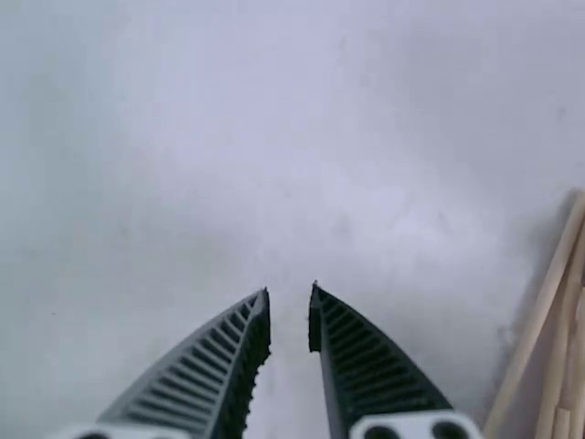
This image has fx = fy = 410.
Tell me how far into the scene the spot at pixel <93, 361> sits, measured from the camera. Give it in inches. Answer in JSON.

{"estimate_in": 7.1}

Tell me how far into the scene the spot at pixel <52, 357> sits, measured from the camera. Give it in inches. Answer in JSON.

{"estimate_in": 7.1}

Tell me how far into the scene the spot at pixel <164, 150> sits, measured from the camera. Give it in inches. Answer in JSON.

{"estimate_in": 7.6}

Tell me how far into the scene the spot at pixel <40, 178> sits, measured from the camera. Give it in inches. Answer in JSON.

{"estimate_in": 7.6}

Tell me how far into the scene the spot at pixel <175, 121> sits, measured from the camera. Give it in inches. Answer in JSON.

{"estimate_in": 7.7}

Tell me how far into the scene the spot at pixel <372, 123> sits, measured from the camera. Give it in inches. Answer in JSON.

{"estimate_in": 7.6}

